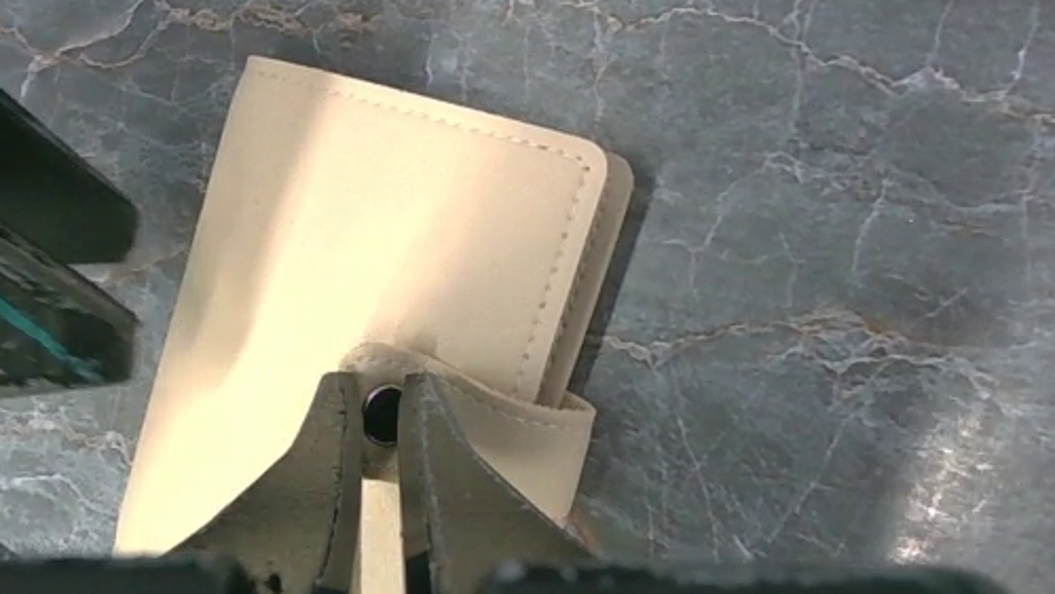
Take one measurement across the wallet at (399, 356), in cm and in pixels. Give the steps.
Real span ≈ 8.1 cm
Opposite edges: (177, 301), (583, 403)
Span in pixels = √((583 − 177)² + (403 − 301)²) = 419 px
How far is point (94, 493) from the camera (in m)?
0.205
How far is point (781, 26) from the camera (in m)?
0.146
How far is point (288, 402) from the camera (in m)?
0.168
